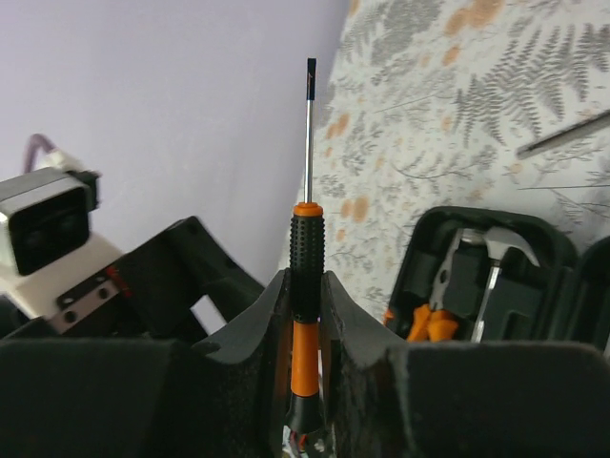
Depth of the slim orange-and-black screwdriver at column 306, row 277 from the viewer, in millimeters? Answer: 137 millimeters or so.
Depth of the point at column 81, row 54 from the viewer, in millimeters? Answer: 608 millimeters or so.
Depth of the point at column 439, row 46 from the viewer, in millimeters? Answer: 422 millimeters or so.
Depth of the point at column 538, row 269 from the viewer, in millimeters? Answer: 242 millimeters or so.
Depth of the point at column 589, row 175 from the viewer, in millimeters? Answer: 248 millimeters or so.
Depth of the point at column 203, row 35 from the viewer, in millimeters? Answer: 668 millimeters or so.
